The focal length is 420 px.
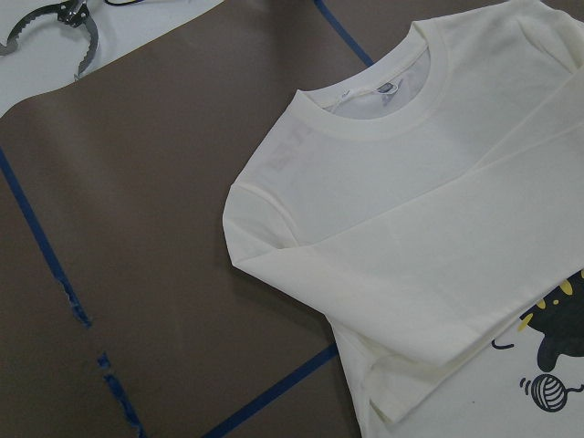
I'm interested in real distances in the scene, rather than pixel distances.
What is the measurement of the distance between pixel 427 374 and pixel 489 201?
18.4 centimetres

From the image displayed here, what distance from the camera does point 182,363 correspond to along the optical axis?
384 millimetres

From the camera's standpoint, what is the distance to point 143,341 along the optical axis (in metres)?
0.391

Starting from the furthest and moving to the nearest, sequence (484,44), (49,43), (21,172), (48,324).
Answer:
1. (49,43)
2. (484,44)
3. (21,172)
4. (48,324)

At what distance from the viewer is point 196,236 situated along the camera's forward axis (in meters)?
0.423

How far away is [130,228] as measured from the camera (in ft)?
1.398

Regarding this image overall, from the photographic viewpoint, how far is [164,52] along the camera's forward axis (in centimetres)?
49.3

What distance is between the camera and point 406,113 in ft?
1.525

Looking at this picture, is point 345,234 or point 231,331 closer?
point 231,331

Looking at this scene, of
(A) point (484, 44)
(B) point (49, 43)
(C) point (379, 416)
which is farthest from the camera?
(B) point (49, 43)

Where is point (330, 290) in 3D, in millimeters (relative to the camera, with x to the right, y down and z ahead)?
(36, 65, 399)

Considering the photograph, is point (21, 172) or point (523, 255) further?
point (21, 172)

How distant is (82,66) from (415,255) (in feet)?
1.715

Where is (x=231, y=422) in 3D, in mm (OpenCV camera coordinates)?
(-53, 175, 368)

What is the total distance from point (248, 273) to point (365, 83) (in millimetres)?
251

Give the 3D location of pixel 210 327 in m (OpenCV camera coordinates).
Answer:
(-0.076, 0.098, 0.395)

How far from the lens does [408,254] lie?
1.355 ft

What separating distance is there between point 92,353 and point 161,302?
0.245 feet

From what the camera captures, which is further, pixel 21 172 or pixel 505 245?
pixel 21 172

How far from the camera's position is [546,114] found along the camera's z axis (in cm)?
46.3

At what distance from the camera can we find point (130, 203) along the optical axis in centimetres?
43.4

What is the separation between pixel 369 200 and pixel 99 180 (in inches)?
11.06

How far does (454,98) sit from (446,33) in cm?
8.9
